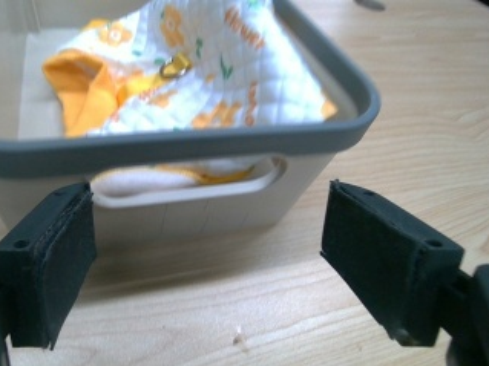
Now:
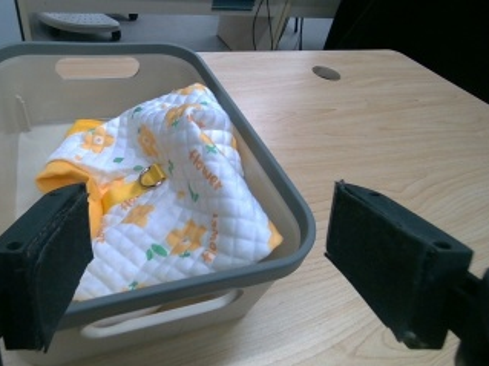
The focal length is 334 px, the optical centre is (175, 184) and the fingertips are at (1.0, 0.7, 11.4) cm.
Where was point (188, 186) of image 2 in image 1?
[221, 60]
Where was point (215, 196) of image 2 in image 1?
[255, 59]
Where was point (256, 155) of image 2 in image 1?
[301, 36]
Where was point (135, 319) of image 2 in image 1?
[154, 193]
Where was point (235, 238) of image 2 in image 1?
[279, 103]
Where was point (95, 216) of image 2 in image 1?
[109, 107]
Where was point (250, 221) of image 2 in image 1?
[300, 83]
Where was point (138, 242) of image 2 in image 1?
[158, 123]
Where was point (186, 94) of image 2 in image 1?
out of view
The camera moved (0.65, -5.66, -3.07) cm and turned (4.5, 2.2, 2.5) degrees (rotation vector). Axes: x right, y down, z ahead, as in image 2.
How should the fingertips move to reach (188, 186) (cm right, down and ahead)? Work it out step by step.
Same point in image 1: (221, 60)
Lens distortion: small
Corrected for the turn = (221, 60) rotated by (-4.5, -2.2, -2.5) degrees = (202, 88)
Disparity in y = 88 - 186 = -98 px
Pixels from centre = 88 - 184 = -96 px
Depth = (focal length * move down - pixels from centre * move ahead) / disparity = (334 * (-5.66) - (-96) * (-3.07)) / (-98) = (-1890.44 - 294.72) / (-98) = -2185.16 / (-98) = 22.3 cm
Right of the camera = (x - centre x) * depth / focal length = (188 - 175) * 22.3 / 334 = 0.9 cm
Down from the camera = (y - centre y) * depth / focal length = (186 - 184) * 22.3 / 334 = 0.1 cm
From the fingertips = (right, down, depth) - fingertips = (0.9, 0.1, 22.3) - (1.0, 0.7, 11.4) = (-0.1, -0.6, 10.9) cm
Between the fingers? no
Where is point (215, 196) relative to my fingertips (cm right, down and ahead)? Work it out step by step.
Same point in image 1: (255, 59)
Lens distortion: small
Corrected for the turn = (255, 59) rotated by (-4.5, -2.2, -2.5) degrees = (235, 86)
Disparity in y = 86 - 196 = -110 px
Pixels from centre = 86 - 184 = -98 px
Depth = (focal length * move down - pixels from centre * move ahead) / disparity = (334 * (-5.66) - (-98) * (-3.07)) / (-110) = (-1890.44 - 300.86) / (-110) = -2191.3 / (-110) = 19.9 cm
Right of the camera = (x - centre x) * depth / focal length = (215 - 175) * 19.9 / 334 = 2.4 cm
Down from the camera = (y - centre y) * depth / focal length = (196 - 184) * 19.9 / 334 = 0.7 cm
From the fingertips = (right, down, depth) - fingertips = (2.4, 0.7, 19.9) - (1.0, 0.7, 11.4) = (1.4, 0.0, 8.5) cm
Between the fingers? no
